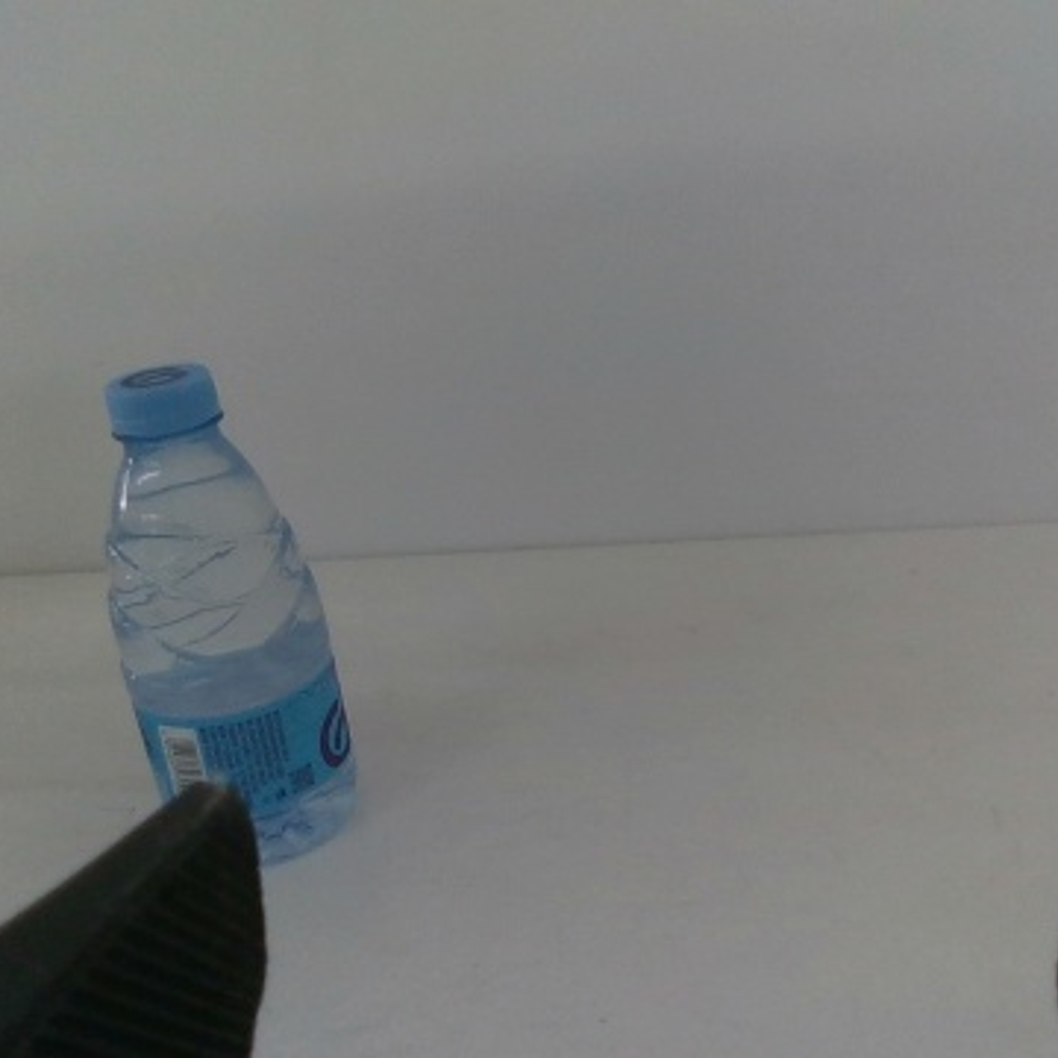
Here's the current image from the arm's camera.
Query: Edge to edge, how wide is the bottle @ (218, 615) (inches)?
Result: I'd say 2.5 in.
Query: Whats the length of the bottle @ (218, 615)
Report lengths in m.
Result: I'd guess 0.163 m.
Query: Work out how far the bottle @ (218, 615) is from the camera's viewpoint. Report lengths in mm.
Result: Maybe 407 mm.
